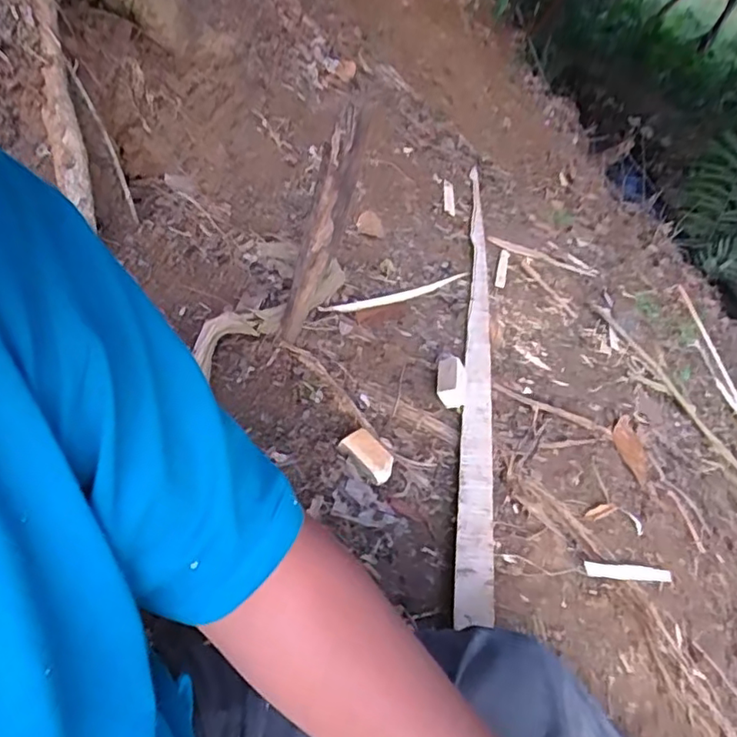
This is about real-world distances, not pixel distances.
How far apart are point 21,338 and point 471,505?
28.84 inches

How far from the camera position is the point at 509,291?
1454 millimetres

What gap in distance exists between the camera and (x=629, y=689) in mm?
771

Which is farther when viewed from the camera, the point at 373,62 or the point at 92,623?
the point at 373,62

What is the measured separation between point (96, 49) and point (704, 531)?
1424mm

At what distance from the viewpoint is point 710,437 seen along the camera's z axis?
4.968 feet

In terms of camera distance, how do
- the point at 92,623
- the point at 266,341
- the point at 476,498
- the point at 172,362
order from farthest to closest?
the point at 266,341
the point at 476,498
the point at 172,362
the point at 92,623

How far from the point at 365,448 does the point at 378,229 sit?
0.80 m

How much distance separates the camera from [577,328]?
4.843ft

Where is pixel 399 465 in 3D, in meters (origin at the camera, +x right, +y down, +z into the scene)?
(0.048, 0.149, 0.895)

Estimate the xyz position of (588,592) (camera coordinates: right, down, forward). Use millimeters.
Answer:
(317, 324, 842)

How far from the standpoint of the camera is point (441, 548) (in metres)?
0.83

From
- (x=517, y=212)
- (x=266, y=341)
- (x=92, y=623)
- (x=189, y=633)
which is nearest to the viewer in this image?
(x=92, y=623)

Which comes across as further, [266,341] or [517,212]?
[517,212]

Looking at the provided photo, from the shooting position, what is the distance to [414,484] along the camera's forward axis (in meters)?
0.88

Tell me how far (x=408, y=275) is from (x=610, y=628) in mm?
816

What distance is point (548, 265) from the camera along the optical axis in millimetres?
1736

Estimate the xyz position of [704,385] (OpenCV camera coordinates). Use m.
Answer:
(1.257, 0.062, 2.184)

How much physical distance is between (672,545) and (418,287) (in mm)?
698

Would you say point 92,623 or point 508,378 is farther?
point 508,378

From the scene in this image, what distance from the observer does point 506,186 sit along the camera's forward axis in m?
2.22

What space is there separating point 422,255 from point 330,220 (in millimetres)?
590

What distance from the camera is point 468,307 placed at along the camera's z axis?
1.30 meters
